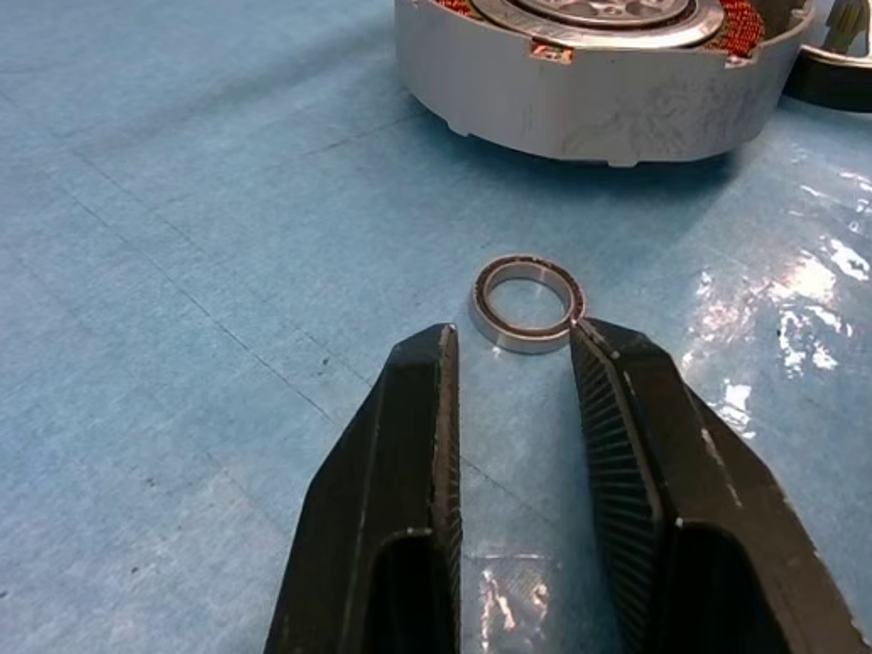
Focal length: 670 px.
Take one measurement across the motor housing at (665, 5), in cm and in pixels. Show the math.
Real size: about 9.1 cm
Opposite edges: (394, 5), (813, 5)
Size in pixels = 813 - 394 = 419 px
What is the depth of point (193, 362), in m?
0.110
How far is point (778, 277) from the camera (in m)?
0.132
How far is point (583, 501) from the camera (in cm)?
9.7
